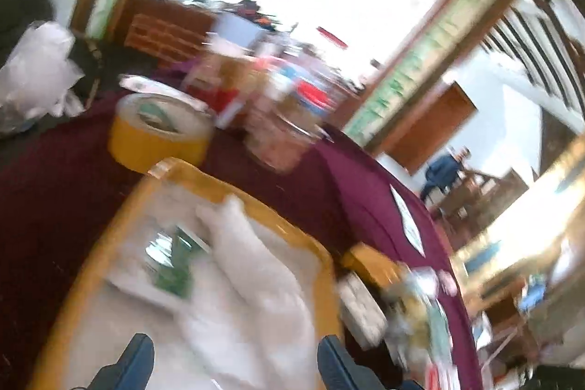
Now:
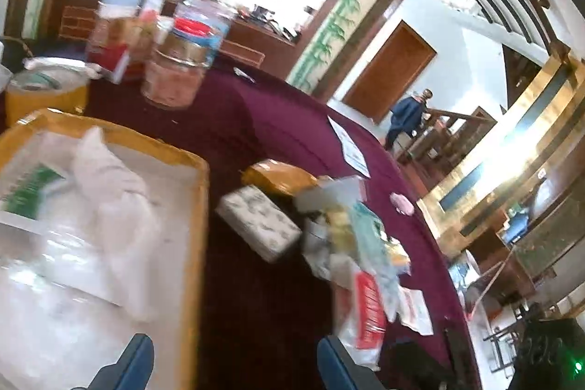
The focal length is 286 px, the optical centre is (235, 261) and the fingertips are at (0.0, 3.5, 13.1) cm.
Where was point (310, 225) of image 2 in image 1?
[392, 313]
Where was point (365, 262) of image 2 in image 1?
[436, 357]
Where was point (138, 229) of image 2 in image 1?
[300, 332]
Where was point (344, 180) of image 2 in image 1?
[422, 274]
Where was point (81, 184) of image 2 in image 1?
[226, 263]
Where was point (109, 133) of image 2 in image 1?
[246, 206]
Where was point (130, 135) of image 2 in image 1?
[263, 211]
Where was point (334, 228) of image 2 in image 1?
[414, 322]
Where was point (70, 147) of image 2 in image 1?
[208, 215]
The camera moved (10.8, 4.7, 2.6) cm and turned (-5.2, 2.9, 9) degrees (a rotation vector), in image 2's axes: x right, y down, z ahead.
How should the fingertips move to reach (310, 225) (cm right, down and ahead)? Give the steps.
Same point in image 1: (392, 313)
Lens distortion: too large to triangulate
Estimated depth ≈ 29.8 cm
Right of the camera ≈ 8.1 cm
Down from the camera ≈ -3.9 cm
Offset = (right, down, depth) − fingertips = (8.1, -3.9, 29.8) − (0.0, 3.5, 13.1) = (8.1, -7.4, 16.7) cm
Would the fingertips close on that exact spot? no
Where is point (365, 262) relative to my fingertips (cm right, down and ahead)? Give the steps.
Same point in image 1: (436, 357)
Lens distortion: too large to triangulate
Estimated depth ≈ 24.3 cm
Right of the camera ≈ 11.9 cm
Down from the camera ≈ 0.1 cm
Offset = (right, down, depth) − fingertips = (11.9, 0.1, 24.3) − (0.0, 3.5, 13.1) = (11.9, -3.4, 11.2) cm
Would the fingertips close on that exact spot? no
